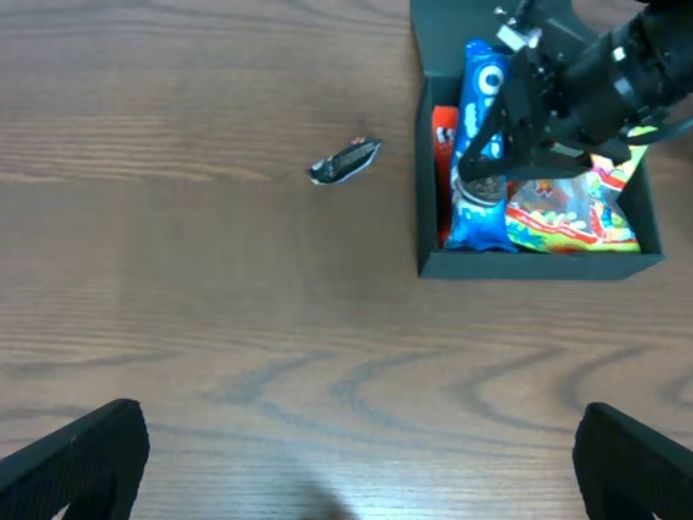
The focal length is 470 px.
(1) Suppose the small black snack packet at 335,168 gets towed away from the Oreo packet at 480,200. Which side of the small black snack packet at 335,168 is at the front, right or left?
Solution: left
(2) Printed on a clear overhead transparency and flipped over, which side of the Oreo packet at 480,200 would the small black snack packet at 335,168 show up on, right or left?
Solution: right
